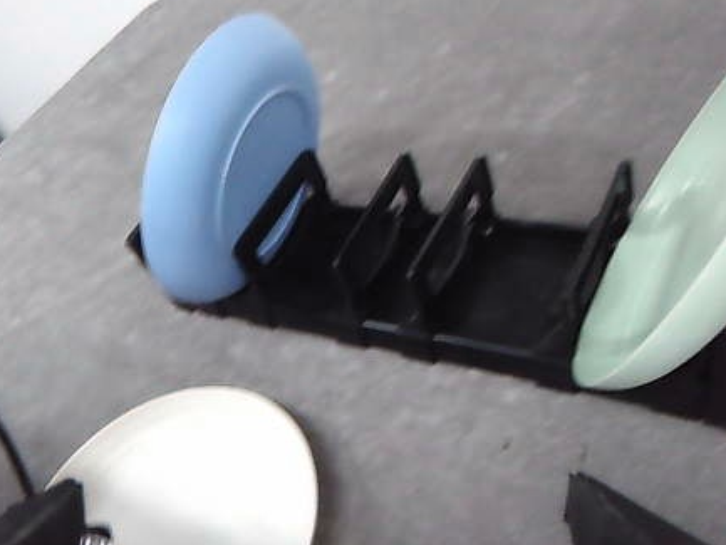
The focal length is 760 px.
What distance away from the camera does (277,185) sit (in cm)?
53.4

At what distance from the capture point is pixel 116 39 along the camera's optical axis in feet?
3.413

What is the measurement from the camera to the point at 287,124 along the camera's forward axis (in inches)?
20.33

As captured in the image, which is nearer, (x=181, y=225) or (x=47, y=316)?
(x=181, y=225)

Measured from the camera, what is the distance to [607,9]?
0.674m

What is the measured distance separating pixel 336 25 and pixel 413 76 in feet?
0.552

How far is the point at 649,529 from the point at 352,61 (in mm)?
710

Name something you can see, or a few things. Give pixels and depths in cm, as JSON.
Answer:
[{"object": "white plate", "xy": [197, 532], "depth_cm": 44.6}, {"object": "grey worktop", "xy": [480, 425], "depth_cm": 43.4}, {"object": "black dish rack", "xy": [480, 279], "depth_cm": 50.3}]

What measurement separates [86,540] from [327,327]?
25.2 centimetres

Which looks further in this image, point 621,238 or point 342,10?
point 342,10

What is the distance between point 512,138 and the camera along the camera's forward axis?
23.66 inches

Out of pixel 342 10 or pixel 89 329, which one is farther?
pixel 342 10

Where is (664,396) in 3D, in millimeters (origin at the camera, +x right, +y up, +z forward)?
(153, -64, 392)

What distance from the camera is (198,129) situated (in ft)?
1.417

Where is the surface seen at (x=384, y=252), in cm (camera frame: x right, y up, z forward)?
(1.5, 1.4, 52.5)

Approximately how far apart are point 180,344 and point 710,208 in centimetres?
36.8

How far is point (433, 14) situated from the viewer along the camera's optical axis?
0.777m

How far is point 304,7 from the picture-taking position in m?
0.895
